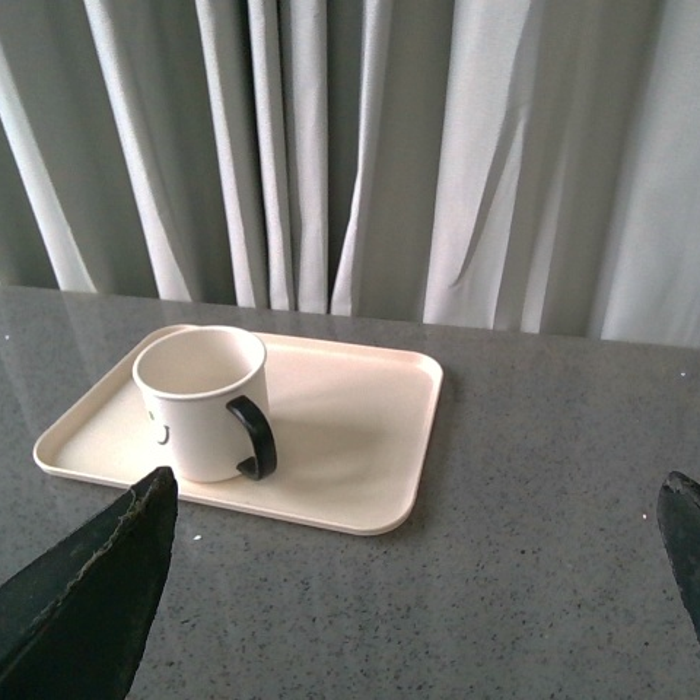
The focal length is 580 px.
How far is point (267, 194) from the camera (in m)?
0.585
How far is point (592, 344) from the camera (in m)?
0.605
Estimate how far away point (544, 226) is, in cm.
55.0
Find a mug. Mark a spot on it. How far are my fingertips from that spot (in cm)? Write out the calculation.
Where the fingertips would meet: pixel (416, 487), depth ~ 10.0 cm
Mug: pixel (200, 378), depth ~ 45.4 cm
Forward = object depth - fingertip depth = 45.4 - 10.0 = 35.4 cm
Right of the fingertips ~ -14.1 cm
Down from the fingertips ~ -0.6 cm
Straight-line distance = sqrt(forward**2 + right**2 + down**2) = sqrt(35.4**2 + (-14.1)**2 + (-0.6)**2) = 38.1 cm
